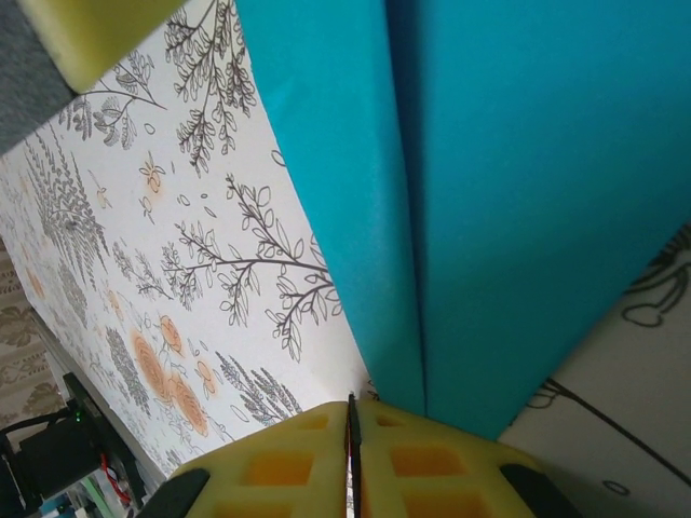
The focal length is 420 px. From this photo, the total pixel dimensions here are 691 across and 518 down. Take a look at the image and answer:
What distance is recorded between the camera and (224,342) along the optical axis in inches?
5.35

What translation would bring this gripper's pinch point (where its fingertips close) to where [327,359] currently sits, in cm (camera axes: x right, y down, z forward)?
(-0.6, -1.2, 0.3)

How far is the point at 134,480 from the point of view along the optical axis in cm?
37.9

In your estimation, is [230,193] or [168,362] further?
[168,362]

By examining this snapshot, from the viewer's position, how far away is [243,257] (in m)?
0.108

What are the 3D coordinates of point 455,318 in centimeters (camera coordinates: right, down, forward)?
(1.6, 0.9, 6.4)

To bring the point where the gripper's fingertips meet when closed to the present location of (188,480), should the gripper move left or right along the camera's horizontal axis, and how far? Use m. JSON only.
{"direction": "left", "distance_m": 0.024}

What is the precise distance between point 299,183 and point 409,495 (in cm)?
5.3

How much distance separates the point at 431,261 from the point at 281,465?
0.139 feet

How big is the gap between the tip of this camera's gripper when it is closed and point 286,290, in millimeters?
33

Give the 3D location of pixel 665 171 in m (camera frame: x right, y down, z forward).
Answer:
(0.031, -0.009, 0.041)

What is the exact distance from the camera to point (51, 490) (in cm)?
39.5

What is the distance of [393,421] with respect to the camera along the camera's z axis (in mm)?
79

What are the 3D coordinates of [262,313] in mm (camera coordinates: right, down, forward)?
(-23, 14, 111)

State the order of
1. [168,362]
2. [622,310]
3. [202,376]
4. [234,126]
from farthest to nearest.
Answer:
[168,362] → [202,376] → [234,126] → [622,310]

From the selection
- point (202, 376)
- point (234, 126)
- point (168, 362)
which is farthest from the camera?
point (168, 362)

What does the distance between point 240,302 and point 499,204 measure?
0.084 meters

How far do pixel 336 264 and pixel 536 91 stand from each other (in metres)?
0.044

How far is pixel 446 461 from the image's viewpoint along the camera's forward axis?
6.9cm

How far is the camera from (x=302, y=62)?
6.5 centimetres

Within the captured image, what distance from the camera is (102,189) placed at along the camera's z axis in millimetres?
174

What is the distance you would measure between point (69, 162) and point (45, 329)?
46.6 centimetres

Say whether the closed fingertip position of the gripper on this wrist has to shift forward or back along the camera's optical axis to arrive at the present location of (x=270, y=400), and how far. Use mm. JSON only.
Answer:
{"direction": "forward", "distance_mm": 33}

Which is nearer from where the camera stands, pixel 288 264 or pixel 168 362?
pixel 288 264

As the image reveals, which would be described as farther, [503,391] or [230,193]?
[230,193]

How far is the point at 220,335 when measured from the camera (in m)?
0.135

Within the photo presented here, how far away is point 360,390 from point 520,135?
0.063 meters
